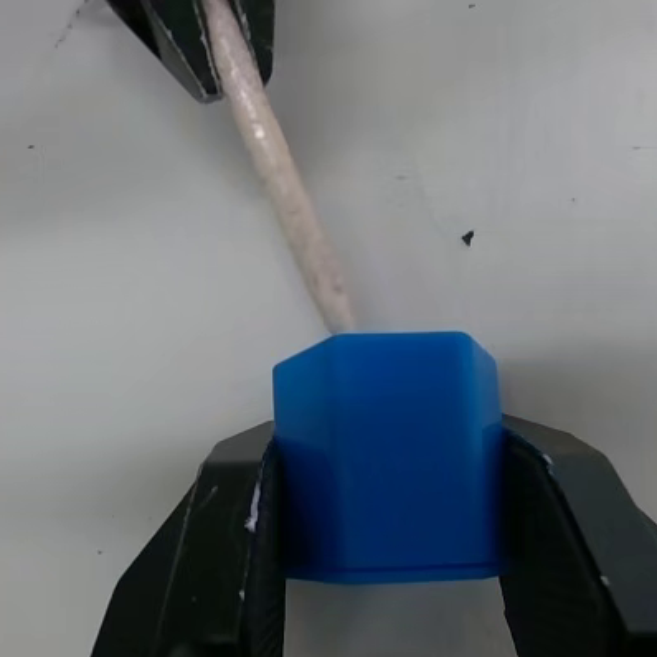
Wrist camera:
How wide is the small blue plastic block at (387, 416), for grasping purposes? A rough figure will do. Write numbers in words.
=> twenty-eight millimetres
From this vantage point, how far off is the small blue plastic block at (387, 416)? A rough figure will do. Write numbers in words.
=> seventy-seven millimetres
